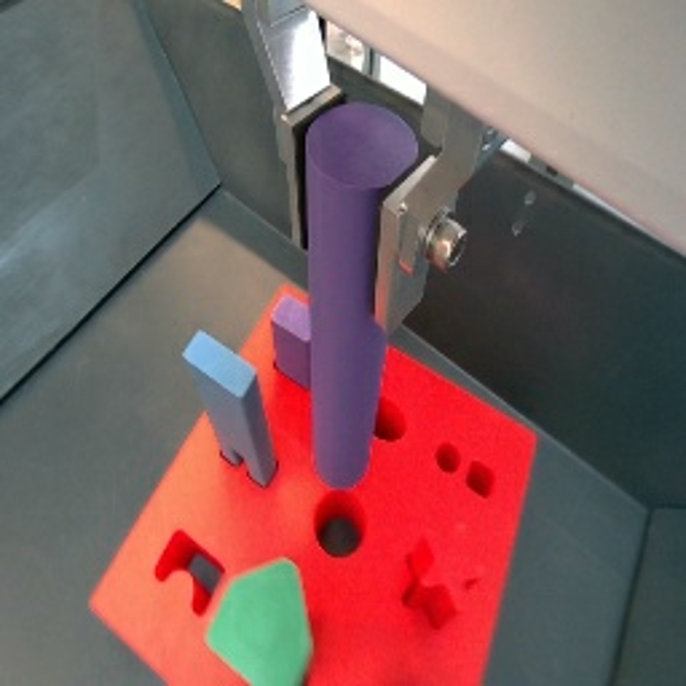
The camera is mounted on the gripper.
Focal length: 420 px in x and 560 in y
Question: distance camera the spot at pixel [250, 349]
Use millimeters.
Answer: The depth is 345 millimeters.

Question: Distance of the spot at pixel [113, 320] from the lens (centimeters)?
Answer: Maybe 41.7 centimeters.

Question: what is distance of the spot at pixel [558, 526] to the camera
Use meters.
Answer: I'd estimate 0.339 meters.

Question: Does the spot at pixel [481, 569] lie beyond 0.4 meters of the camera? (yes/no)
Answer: No

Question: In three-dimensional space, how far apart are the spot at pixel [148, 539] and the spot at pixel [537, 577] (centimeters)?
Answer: Roughly 28.8 centimeters.

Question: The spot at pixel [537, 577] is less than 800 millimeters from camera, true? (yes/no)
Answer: Yes

